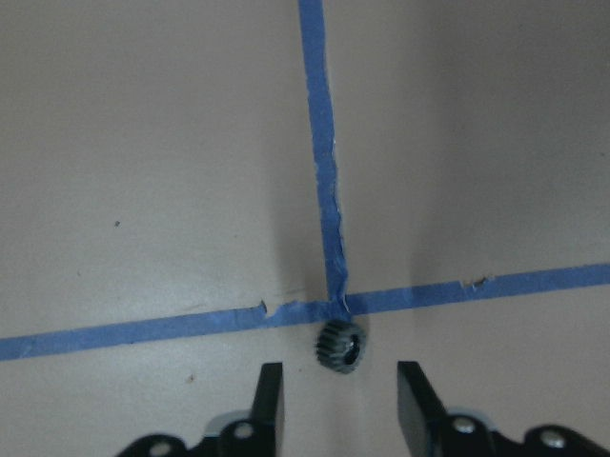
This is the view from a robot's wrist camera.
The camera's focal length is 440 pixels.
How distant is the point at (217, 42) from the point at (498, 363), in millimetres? 190 mm
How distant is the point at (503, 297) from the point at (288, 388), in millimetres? 107 mm
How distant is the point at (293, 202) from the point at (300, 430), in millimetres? 106 mm
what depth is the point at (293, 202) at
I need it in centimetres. 19.4 cm
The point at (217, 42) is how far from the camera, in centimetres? 18.5 cm
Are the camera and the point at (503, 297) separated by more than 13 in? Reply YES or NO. NO
